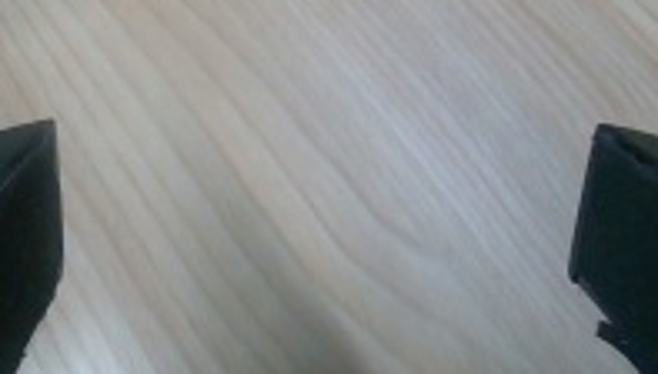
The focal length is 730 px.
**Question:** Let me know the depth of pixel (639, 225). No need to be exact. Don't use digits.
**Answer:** nine centimetres

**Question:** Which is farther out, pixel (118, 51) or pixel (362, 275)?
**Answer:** pixel (118, 51)

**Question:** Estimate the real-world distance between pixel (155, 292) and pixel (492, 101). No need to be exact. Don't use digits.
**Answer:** eight centimetres

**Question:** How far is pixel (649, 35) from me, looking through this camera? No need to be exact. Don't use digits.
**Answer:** seventeen centimetres

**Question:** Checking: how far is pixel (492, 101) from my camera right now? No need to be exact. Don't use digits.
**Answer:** sixteen centimetres

